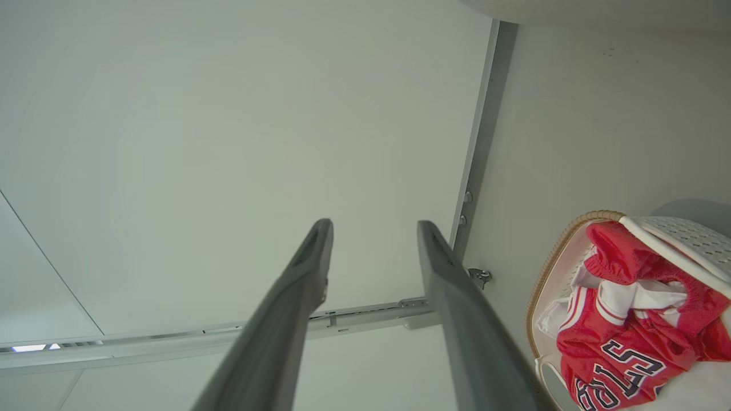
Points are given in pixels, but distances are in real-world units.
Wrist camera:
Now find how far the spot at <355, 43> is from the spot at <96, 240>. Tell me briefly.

Best guess: 32.0 inches.

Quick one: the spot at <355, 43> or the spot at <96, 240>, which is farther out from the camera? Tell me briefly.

I think the spot at <96, 240>.

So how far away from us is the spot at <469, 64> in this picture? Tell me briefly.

The spot at <469, 64> sits about 25.2 inches away.

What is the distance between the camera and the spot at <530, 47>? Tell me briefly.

Close to 23.6 inches.

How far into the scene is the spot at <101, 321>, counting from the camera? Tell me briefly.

Estimated at 33.1 inches.

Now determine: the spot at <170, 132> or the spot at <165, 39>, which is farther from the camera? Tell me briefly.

The spot at <170, 132>, I'd say.

